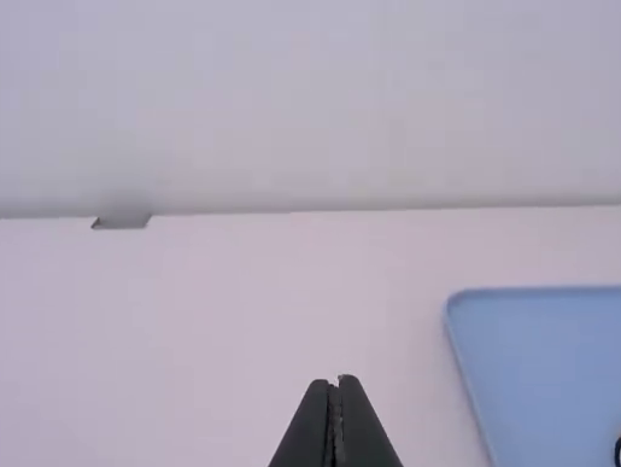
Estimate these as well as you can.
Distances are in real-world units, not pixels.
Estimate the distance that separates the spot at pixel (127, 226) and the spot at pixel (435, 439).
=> 42.4 cm.
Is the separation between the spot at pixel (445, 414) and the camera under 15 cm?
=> No.
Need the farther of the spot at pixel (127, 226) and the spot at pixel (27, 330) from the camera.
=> The spot at pixel (127, 226).
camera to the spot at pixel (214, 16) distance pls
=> 49.4 cm.
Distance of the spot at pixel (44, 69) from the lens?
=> 52.9 cm.
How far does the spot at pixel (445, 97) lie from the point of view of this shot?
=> 52.5 cm.
